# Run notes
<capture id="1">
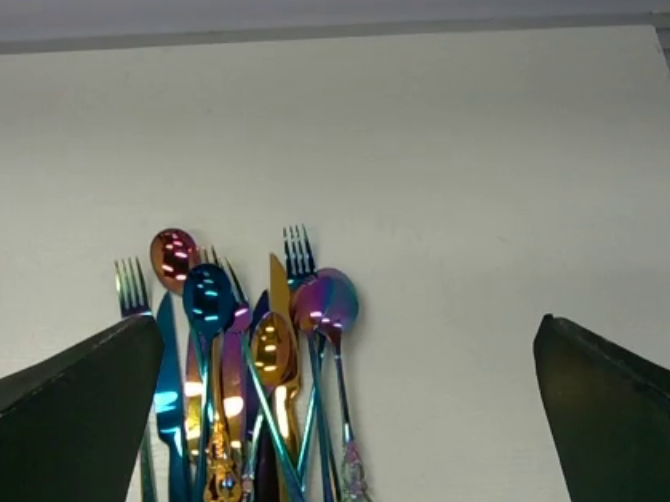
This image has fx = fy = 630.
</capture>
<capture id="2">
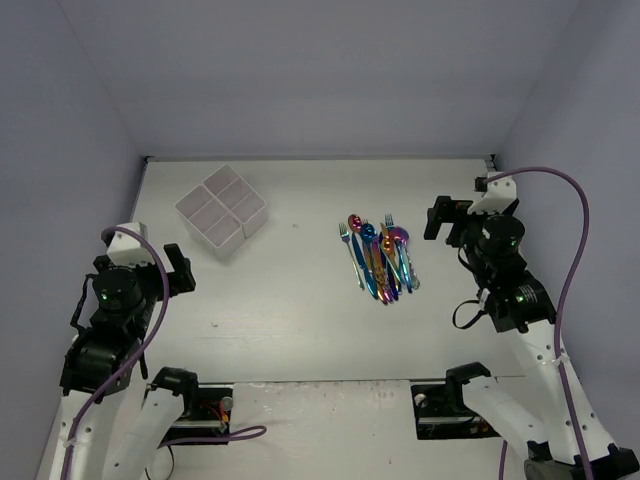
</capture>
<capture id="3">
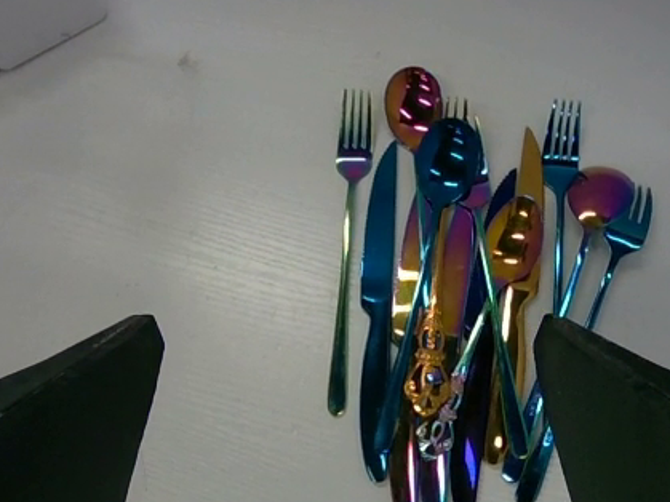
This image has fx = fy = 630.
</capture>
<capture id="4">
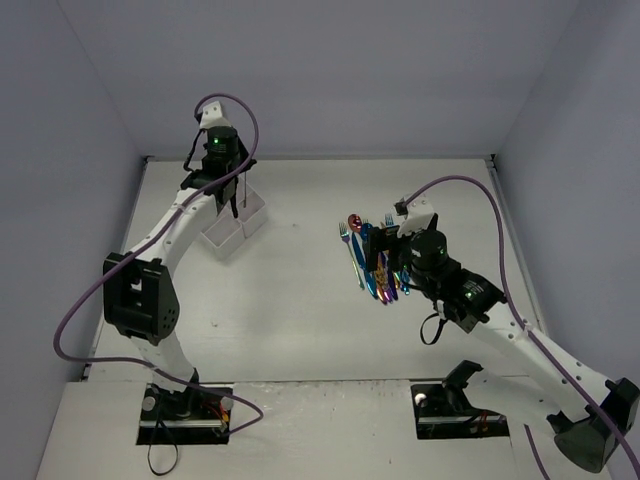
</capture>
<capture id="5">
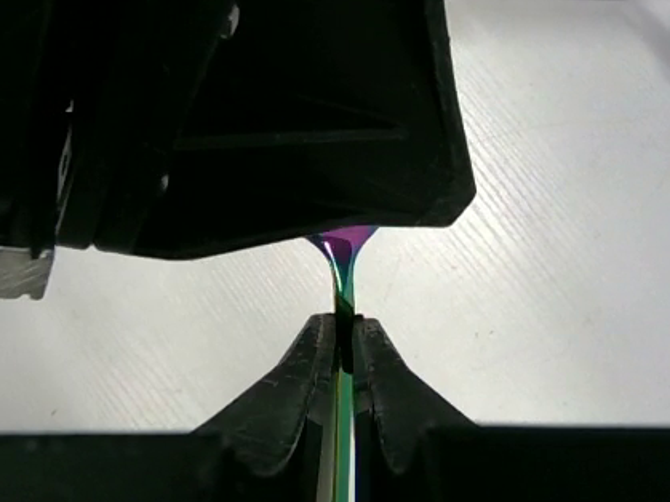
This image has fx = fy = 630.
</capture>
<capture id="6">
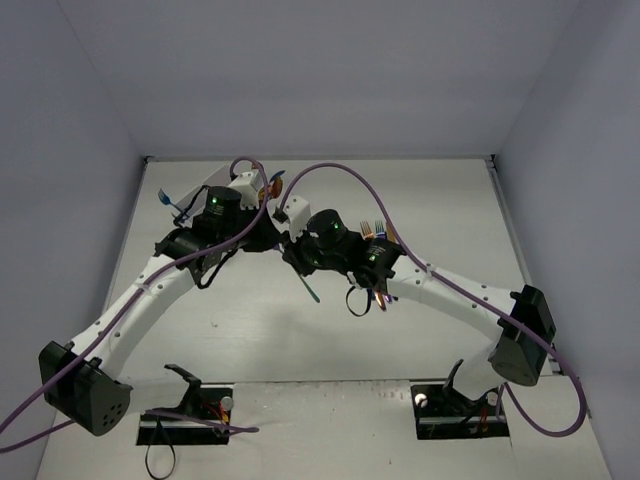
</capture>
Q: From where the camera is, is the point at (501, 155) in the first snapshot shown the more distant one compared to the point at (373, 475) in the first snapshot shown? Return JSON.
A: {"value": true}
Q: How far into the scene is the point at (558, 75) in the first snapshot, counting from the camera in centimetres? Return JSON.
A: {"value_cm": 58.7}
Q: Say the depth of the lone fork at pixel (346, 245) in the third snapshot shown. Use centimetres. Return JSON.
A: {"value_cm": 40.0}
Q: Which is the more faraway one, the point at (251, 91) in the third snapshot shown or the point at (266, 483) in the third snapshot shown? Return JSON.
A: {"value": "point at (251, 91) in the third snapshot shown"}
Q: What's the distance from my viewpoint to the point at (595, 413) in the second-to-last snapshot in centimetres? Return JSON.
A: {"value_cm": 33.6}
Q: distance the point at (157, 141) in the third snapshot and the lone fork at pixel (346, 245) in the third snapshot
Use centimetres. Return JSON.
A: {"value_cm": 15.6}
